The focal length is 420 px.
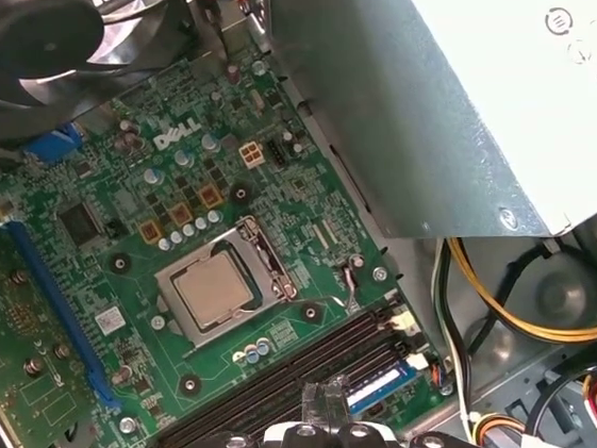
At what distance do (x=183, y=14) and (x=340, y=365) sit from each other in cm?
18.0

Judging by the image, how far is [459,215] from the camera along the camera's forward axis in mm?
132

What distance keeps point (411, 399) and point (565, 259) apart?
0.12m

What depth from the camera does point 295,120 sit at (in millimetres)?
234

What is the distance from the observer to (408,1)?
0.10 m

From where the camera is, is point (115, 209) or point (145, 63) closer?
point (145, 63)

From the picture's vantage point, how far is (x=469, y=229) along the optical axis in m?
0.13

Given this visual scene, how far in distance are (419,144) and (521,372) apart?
0.18 metres

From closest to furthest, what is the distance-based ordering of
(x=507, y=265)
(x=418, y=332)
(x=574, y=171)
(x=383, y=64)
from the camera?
(x=574, y=171)
(x=383, y=64)
(x=418, y=332)
(x=507, y=265)

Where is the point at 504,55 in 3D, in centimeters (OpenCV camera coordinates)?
(4.6, -3.7, 9.3)

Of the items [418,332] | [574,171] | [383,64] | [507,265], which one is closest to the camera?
[574,171]

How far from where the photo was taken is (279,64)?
240 mm

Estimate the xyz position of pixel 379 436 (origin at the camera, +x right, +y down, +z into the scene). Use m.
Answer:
(0.020, 0.053, 0.103)

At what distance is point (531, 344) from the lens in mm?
243

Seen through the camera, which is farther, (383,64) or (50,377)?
(50,377)

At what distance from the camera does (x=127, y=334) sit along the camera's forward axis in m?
0.23

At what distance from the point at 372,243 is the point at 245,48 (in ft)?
0.42

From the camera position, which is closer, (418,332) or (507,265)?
(418,332)

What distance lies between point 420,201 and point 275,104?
0.362 ft

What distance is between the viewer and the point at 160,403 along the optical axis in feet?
0.73

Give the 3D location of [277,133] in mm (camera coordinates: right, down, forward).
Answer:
(-12, -50, 233)

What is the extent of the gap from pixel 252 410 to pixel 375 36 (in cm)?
18.8

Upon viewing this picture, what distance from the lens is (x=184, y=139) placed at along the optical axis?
23.1cm
